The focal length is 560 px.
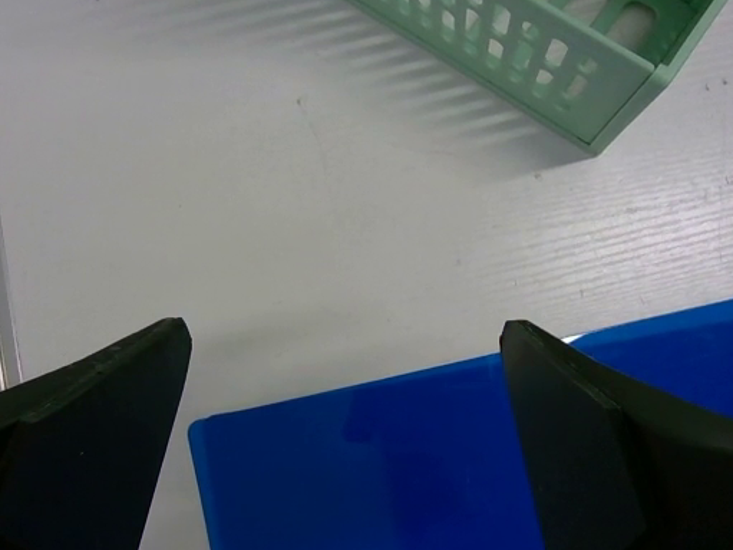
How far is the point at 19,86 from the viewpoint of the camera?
11.99 inches

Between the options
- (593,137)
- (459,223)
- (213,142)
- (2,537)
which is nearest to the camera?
(2,537)

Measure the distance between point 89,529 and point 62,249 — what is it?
0.768 feet

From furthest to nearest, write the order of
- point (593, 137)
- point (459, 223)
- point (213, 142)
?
point (213, 142) → point (459, 223) → point (593, 137)

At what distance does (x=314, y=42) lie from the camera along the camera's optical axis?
0.280 m

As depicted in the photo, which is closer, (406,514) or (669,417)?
(669,417)

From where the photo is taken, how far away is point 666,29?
252 millimetres

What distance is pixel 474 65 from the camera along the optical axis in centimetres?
25.6

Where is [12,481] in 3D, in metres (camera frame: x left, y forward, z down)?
(0.049, 0.077, 0.029)

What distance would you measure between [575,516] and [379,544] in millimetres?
184

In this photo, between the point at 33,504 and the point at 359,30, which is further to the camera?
the point at 359,30

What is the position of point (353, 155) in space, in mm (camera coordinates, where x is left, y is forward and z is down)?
(6, 274, -58)

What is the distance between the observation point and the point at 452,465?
258mm

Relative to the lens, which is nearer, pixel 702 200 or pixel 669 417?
pixel 669 417

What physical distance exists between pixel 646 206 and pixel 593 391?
190mm

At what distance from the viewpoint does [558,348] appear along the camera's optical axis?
0.384 feet

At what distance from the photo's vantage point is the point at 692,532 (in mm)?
64

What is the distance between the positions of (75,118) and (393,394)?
22.2 cm

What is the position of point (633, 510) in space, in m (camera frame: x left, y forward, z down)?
(-0.037, 0.077, 0.033)

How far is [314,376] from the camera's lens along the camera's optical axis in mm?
271

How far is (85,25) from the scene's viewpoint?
30.0 centimetres

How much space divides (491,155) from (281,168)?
102 millimetres

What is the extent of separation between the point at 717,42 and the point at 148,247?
29.0 centimetres
